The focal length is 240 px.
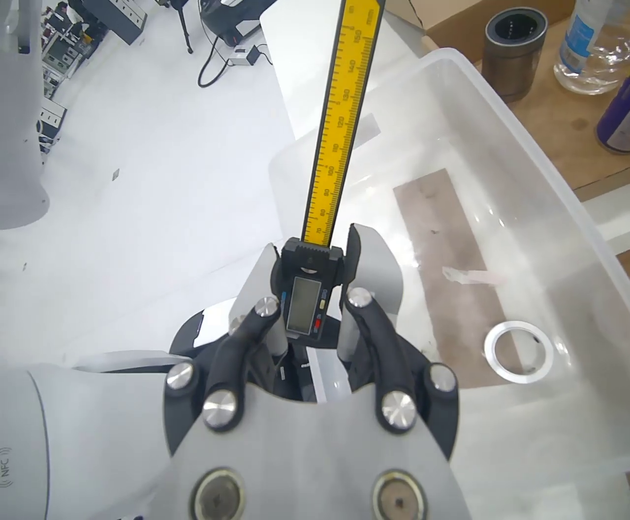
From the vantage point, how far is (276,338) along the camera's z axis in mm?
88

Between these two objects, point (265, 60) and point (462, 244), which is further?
point (265, 60)

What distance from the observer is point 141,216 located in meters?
1.88

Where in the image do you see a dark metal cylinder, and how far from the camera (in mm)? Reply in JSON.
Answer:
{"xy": [514, 48], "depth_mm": 184}

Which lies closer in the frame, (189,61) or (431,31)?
(431,31)

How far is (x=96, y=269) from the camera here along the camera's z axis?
201.4 centimetres

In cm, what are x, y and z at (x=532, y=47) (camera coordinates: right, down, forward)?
(18.6, -17.6, 18.1)

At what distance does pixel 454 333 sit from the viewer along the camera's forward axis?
0.22m

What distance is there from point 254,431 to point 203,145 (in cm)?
209.3

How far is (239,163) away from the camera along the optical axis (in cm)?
153.7

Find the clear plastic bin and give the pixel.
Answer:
(542,162)

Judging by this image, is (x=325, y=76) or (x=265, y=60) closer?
(x=325, y=76)

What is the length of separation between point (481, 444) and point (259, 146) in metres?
1.62

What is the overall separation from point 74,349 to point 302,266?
2961 mm

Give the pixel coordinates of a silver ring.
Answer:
[519, 349]

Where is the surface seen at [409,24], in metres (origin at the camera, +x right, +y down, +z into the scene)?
(0.138, -0.331, 0.324)

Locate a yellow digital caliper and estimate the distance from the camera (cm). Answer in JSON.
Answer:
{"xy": [339, 118], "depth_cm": 9.4}

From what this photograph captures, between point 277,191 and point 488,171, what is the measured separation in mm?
212

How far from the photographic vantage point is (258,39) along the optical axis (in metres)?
1.78

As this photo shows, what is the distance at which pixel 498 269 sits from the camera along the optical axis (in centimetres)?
21.3

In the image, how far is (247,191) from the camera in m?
1.44
